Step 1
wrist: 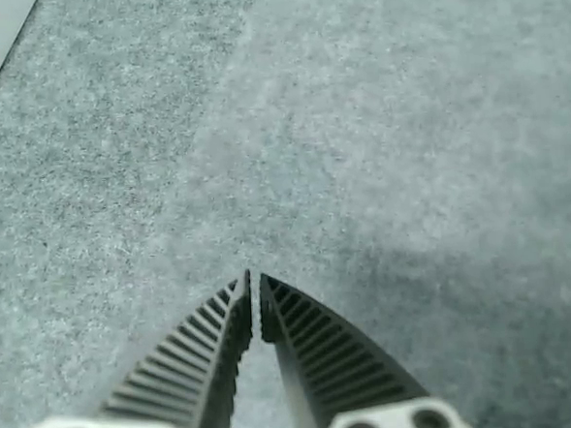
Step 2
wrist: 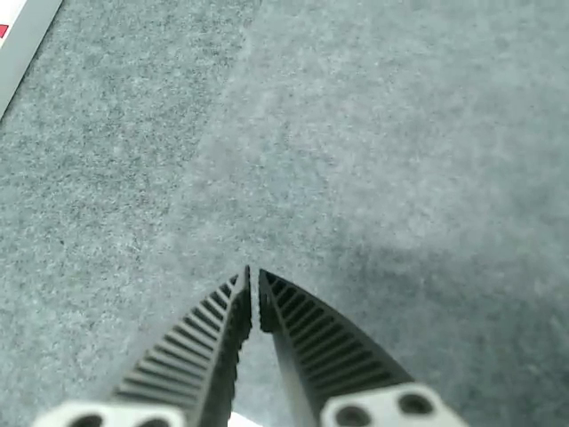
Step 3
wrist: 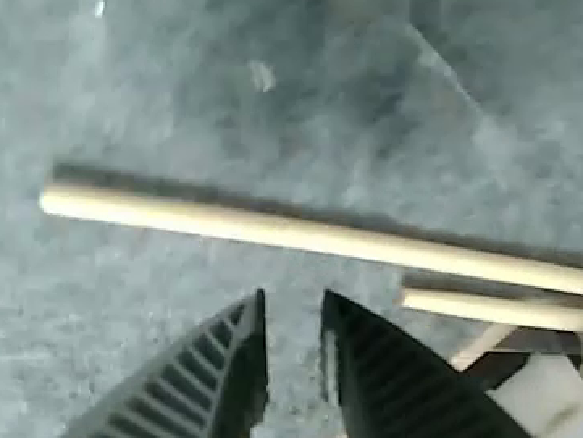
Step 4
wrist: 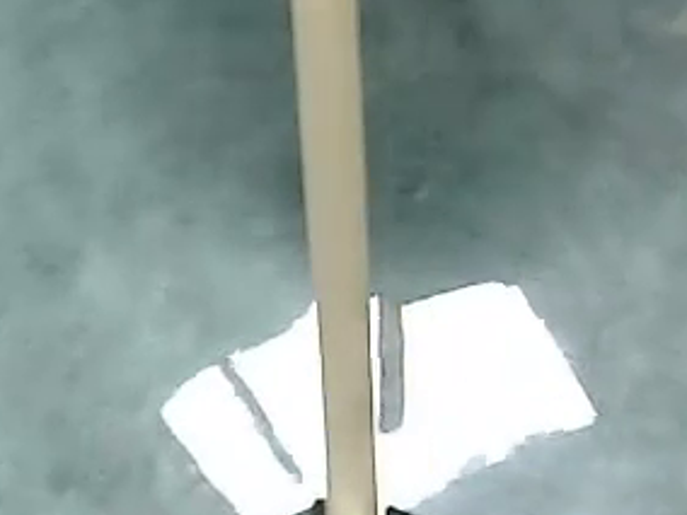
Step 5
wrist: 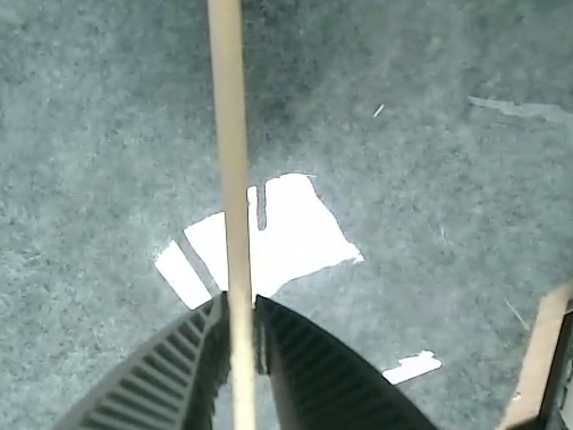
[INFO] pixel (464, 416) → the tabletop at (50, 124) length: 0.19 meters
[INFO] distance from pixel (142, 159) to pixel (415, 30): 0.09 meters
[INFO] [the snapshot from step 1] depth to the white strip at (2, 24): 0.25 meters
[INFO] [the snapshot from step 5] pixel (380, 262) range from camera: 0.18 meters
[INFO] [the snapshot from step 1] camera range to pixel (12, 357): 0.20 meters
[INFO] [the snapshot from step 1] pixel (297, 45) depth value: 0.22 meters
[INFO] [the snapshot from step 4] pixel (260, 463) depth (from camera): 0.17 meters
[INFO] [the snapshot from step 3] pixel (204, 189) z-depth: 0.14 meters
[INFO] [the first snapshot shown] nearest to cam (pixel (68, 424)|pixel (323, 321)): Pixel (68, 424)
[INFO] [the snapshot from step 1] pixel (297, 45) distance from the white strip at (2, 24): 0.17 meters
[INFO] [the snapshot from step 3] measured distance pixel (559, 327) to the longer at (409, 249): 0.05 meters
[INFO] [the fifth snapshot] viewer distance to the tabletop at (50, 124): 0.16 meters
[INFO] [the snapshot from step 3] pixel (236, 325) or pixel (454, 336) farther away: Pixel (454, 336)
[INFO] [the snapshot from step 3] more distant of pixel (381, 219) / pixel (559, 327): Pixel (559, 327)
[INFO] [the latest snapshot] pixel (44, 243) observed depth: 0.18 meters
